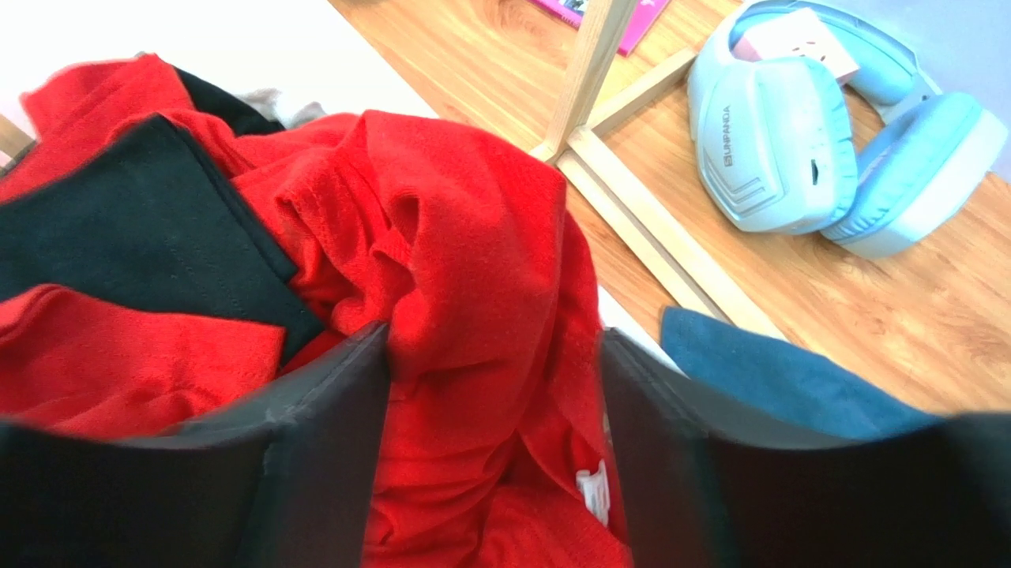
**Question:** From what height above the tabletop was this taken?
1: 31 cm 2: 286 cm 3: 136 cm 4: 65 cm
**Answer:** 1: 31 cm

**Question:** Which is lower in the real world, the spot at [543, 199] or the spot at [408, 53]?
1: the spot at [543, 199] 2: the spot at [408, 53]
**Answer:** 2: the spot at [408, 53]

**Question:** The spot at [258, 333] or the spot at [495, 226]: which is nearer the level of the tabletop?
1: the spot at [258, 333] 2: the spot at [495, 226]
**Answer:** 1: the spot at [258, 333]

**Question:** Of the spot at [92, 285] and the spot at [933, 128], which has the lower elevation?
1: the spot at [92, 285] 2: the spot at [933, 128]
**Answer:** 2: the spot at [933, 128]

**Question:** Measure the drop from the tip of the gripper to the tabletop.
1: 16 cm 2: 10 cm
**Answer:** 1: 16 cm

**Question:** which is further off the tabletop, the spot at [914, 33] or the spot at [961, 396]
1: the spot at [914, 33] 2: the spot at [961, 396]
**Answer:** 1: the spot at [914, 33]

